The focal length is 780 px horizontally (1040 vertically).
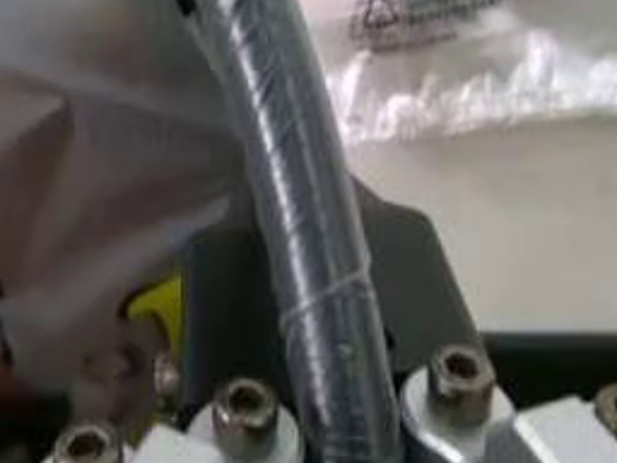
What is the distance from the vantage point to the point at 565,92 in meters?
0.418

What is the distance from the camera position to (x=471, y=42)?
426 mm

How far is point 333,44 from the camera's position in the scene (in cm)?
44.5

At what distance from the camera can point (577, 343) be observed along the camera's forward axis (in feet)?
1.788

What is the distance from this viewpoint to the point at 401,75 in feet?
1.441

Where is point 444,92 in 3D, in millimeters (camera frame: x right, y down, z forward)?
(72, -56, 435)

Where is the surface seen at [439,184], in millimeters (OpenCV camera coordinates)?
(83, -23, 523)

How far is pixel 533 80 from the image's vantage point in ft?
1.383

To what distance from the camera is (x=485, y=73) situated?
16.84 inches

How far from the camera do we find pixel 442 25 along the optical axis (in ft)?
1.402

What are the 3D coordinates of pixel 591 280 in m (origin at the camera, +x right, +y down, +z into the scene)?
(0.177, 0.023, 0.524)

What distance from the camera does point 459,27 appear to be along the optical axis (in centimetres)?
42.6
